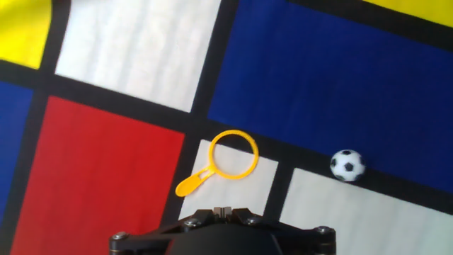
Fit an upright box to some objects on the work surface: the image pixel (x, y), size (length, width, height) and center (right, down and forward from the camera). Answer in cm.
small soccer ball: [347, 165], [3.4, 3.2, 3.3], [13.5, 4.1, 36.2] cm

